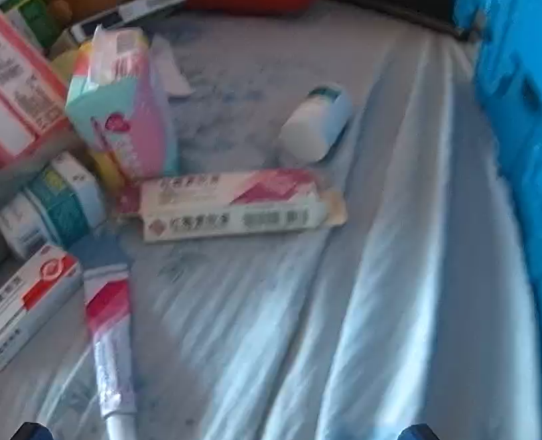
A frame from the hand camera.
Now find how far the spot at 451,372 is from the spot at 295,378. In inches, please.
2.9in.

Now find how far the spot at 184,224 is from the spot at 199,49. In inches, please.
8.8in.

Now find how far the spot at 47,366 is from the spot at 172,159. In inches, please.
5.1in.

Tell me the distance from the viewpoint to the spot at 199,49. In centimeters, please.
36.0cm.

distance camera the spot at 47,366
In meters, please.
0.162m.

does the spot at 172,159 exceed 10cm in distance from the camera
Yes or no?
Yes.

